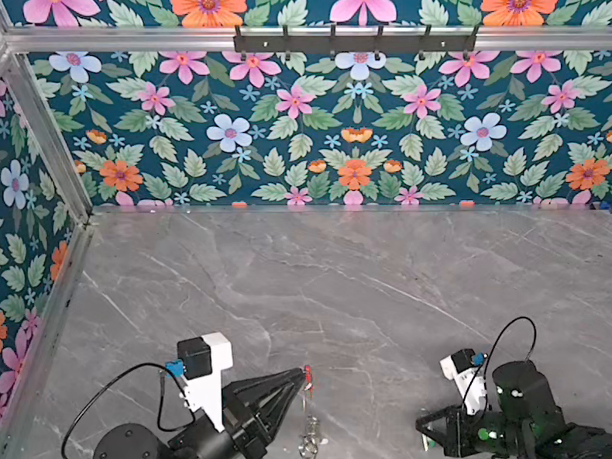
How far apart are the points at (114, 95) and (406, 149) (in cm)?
57.0
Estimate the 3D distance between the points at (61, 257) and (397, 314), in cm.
71.6
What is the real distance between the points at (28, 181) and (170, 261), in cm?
30.1
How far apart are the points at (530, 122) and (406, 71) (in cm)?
27.7
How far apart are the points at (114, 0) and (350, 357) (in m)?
0.710
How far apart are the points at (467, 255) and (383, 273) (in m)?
0.178
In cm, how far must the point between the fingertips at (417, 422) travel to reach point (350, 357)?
17.9
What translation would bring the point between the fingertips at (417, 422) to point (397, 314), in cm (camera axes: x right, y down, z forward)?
-0.5, -15.0, 19.5
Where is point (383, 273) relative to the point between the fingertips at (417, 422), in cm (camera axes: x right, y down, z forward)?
-2.6, -22.6, 24.7
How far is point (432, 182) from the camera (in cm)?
122.6
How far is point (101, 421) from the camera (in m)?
0.934
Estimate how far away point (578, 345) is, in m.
1.025
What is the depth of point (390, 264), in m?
1.147
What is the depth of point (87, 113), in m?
1.082
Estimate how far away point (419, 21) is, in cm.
94.9
